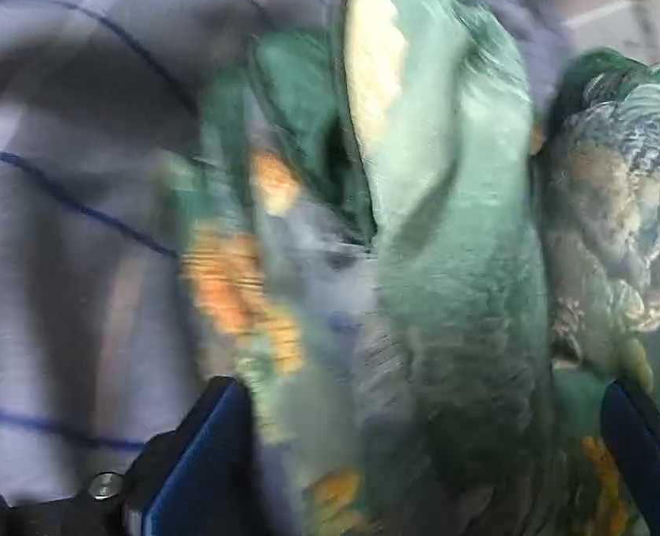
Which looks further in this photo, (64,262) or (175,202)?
(175,202)

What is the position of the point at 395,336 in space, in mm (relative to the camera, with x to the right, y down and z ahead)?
(13, 14, 100)

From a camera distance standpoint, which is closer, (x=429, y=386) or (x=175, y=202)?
(x=429, y=386)

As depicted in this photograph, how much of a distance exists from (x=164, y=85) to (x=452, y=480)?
0.415 ft

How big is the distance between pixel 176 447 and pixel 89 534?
0.027 metres

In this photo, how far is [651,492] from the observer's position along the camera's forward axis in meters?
0.072

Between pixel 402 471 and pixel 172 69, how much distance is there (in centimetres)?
12.4

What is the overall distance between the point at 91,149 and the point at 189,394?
0.063m

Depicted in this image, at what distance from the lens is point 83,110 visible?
0.343 feet

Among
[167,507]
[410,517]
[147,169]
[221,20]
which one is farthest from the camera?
[221,20]

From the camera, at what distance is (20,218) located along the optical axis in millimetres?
87

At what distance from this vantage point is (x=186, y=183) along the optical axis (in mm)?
125

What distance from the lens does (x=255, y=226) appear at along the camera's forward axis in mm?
119

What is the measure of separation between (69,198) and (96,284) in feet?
0.067

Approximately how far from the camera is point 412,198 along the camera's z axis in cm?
9.9

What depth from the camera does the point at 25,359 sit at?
0.082m

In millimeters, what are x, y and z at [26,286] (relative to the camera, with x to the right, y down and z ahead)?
(-63, 4, 86)

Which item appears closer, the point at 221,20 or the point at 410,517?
the point at 410,517

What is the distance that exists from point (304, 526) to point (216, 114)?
110 mm

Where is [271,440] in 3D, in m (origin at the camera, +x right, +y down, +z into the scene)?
(-0.014, 0.039, 0.106)

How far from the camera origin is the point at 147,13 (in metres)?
0.123

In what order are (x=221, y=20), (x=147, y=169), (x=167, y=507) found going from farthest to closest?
(x=221, y=20) → (x=147, y=169) → (x=167, y=507)

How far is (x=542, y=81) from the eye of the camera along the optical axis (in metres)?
0.563
